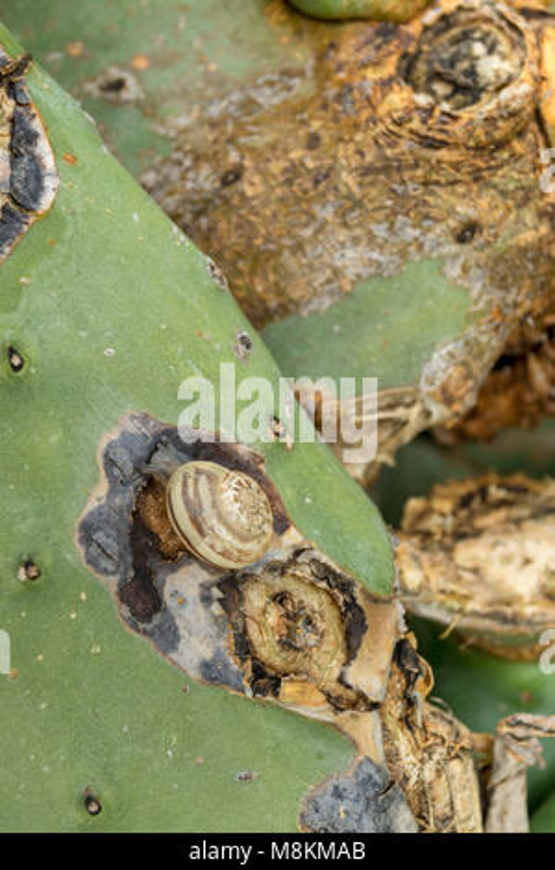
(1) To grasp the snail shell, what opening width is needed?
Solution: approx. 1.6 cm
